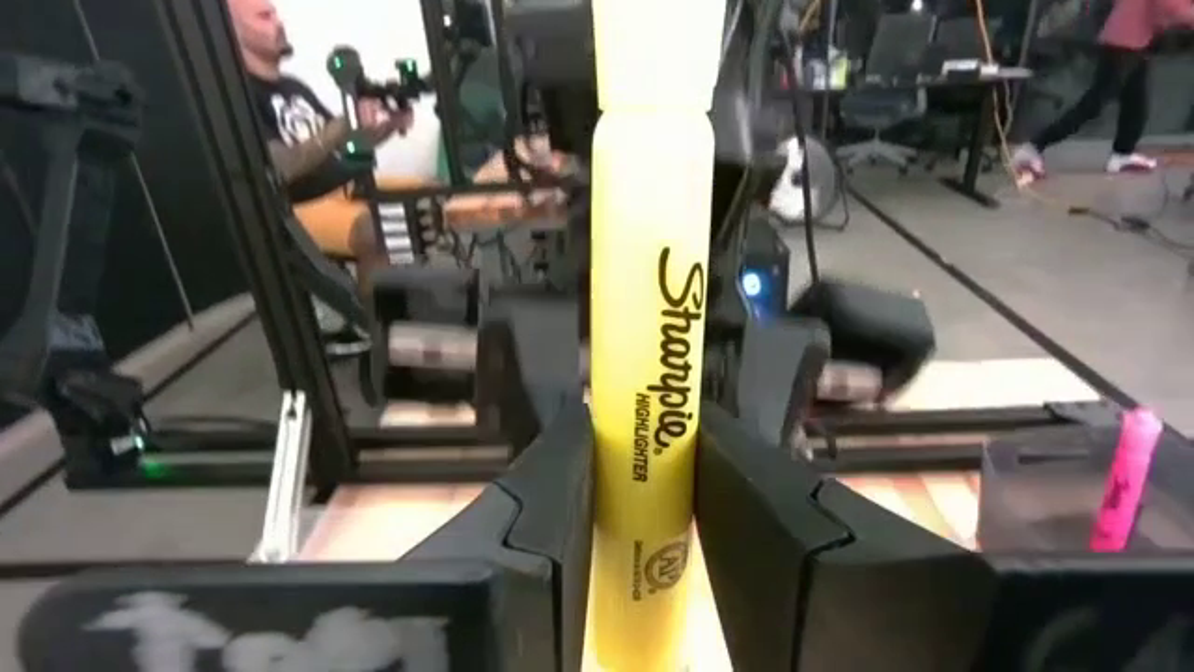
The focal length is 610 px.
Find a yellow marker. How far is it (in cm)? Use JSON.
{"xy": [657, 62], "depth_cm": 7.4}
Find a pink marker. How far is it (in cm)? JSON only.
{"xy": [1142, 428], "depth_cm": 39.0}
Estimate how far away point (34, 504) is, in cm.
190.4
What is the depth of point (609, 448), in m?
0.093
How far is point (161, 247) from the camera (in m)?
2.901
